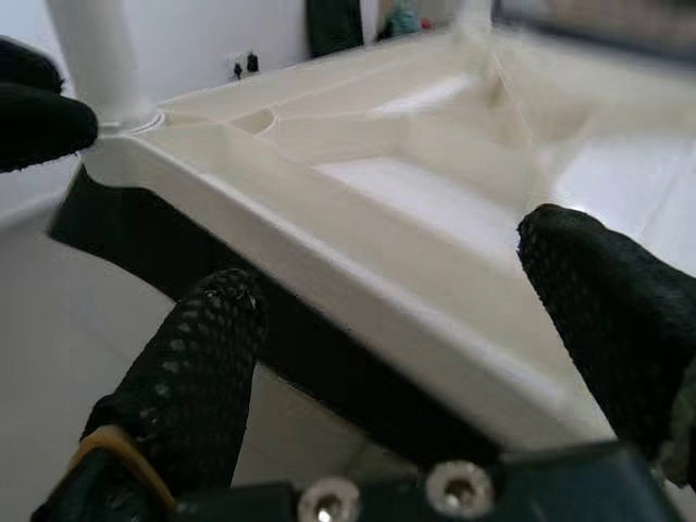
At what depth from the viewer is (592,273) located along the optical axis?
0.07 metres

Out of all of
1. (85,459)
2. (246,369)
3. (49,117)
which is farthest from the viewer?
(49,117)

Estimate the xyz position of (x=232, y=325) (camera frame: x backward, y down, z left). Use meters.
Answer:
(-0.084, 0.014, 0.022)

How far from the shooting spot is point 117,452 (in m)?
0.06

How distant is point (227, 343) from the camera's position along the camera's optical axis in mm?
80

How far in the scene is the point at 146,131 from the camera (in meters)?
0.24

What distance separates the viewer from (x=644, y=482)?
50 millimetres

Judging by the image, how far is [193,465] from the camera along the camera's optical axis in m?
0.07

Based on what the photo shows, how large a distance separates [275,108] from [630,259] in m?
0.27

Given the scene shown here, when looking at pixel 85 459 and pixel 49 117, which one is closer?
pixel 85 459

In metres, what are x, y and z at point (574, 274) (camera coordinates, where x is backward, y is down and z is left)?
(-0.078, 0.004, -0.041)

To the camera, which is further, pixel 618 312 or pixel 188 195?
pixel 188 195

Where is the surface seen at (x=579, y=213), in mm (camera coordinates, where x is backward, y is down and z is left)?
(-92, -9, -49)

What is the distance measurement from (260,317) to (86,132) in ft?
0.57

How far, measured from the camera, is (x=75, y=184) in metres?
0.28

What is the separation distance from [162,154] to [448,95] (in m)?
0.28

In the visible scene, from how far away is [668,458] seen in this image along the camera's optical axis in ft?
0.20

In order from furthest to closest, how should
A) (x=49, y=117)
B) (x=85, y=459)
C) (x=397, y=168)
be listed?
(x=397, y=168) → (x=49, y=117) → (x=85, y=459)

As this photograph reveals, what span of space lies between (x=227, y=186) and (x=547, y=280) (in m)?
0.15

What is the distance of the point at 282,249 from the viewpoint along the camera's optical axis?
0.600 feet

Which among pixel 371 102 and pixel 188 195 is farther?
pixel 371 102
